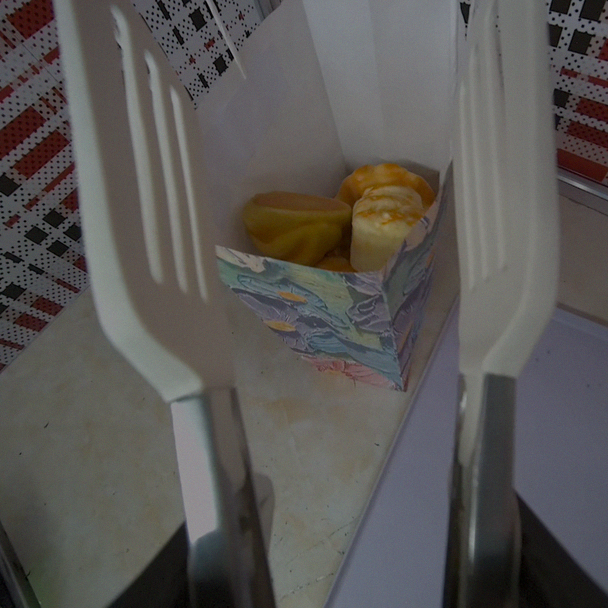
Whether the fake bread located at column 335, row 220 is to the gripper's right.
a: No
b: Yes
a
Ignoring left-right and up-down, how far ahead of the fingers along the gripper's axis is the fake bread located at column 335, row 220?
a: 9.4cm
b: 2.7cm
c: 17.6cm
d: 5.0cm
c
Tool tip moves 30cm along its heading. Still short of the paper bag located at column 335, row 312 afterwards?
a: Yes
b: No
b
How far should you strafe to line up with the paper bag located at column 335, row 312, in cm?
Left: 0.9cm
